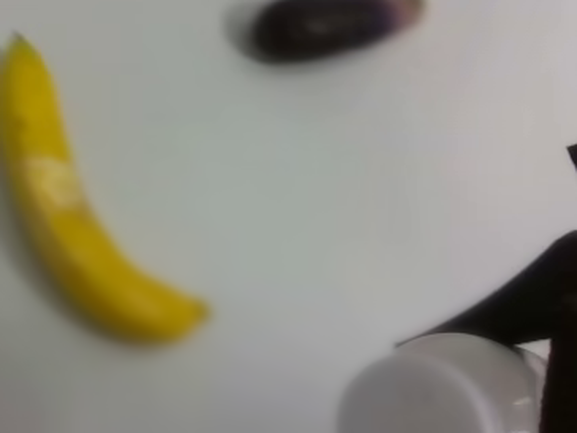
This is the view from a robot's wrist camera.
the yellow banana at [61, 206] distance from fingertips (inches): 14.7
